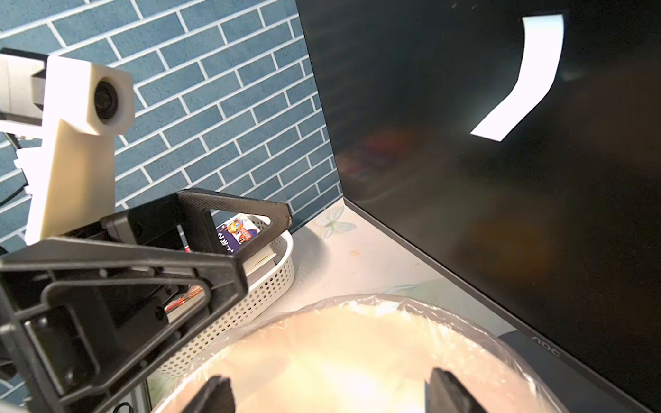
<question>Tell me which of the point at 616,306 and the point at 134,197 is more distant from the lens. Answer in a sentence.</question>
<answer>The point at 134,197 is the farther one.</answer>
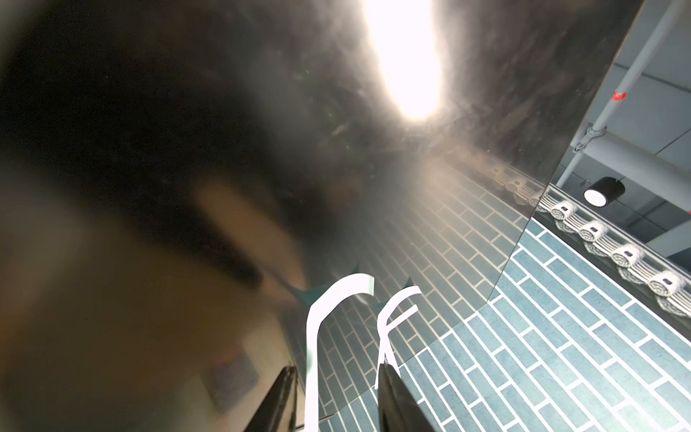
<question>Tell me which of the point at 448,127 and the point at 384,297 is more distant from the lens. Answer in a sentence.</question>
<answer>The point at 384,297 is the farther one.</answer>
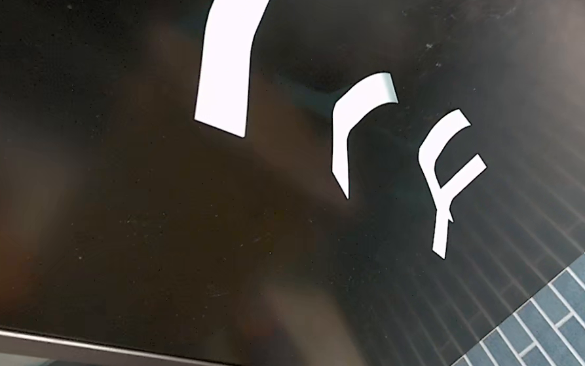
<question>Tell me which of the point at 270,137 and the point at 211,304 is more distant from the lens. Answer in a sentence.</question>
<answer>The point at 211,304 is the farther one.</answer>
